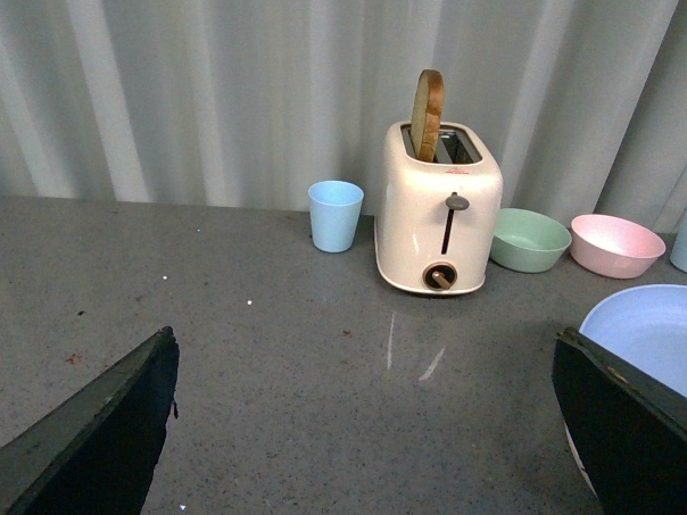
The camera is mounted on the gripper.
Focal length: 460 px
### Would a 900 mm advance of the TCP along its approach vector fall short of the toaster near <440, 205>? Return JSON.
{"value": false}

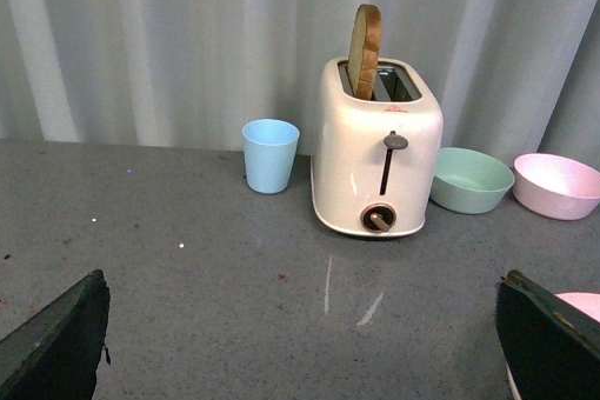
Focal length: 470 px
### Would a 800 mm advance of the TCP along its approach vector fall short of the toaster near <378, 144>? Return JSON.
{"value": false}

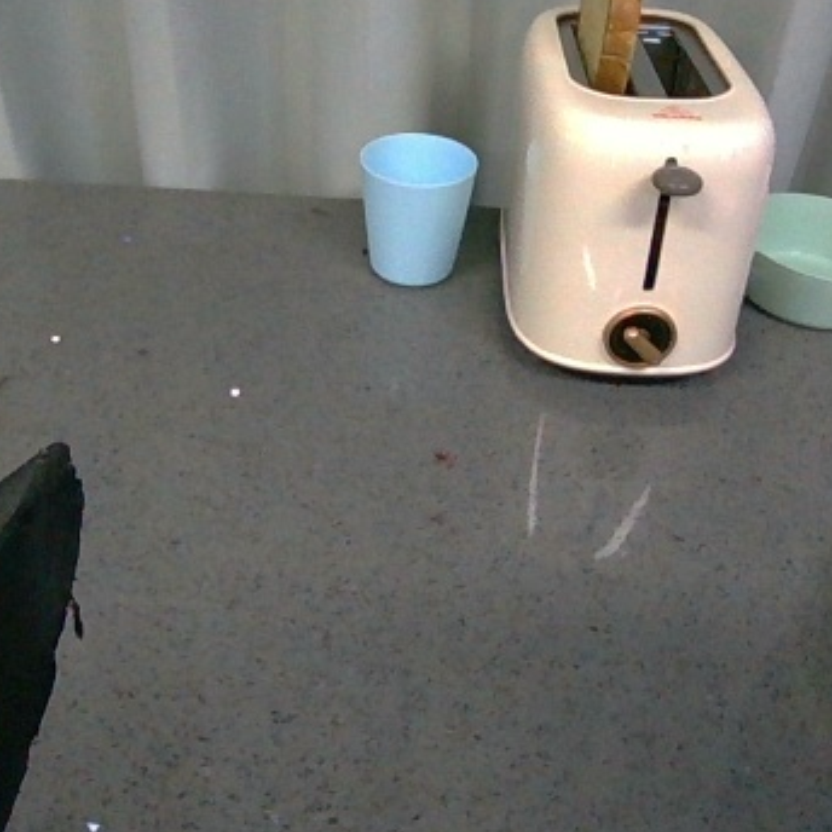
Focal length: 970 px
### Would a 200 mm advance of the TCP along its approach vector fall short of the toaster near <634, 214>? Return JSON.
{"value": true}

